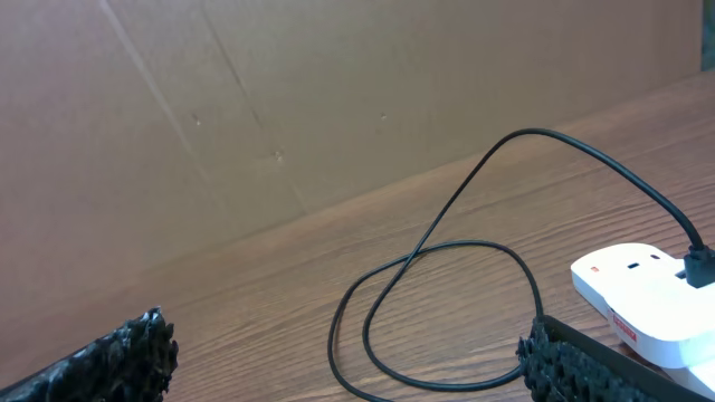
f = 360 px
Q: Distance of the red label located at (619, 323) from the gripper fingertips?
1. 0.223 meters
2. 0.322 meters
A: 1
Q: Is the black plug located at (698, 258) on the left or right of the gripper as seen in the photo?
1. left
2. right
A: 2
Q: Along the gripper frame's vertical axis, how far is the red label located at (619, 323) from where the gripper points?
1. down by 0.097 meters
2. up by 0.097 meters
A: 1
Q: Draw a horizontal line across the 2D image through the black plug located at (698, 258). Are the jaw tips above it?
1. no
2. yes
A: 1
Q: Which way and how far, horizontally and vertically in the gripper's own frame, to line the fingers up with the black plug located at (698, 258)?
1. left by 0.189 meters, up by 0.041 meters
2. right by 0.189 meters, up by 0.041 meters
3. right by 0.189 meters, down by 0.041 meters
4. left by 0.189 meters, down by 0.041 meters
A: 3
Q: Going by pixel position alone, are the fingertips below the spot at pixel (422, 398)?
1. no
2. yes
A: 1
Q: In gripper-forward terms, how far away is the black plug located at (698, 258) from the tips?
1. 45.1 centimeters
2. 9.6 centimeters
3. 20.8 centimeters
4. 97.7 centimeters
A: 2
